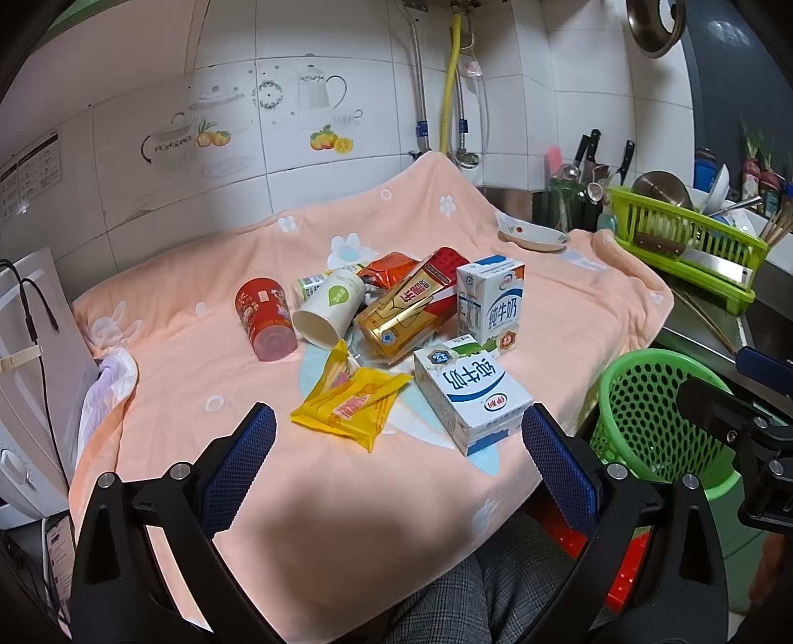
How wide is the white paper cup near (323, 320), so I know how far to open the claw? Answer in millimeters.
Looks like 56 millimeters.
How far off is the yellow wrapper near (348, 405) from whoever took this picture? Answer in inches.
Depth: 10.1 inches.
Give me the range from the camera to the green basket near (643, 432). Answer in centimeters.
About 39.4 centimeters from the camera.
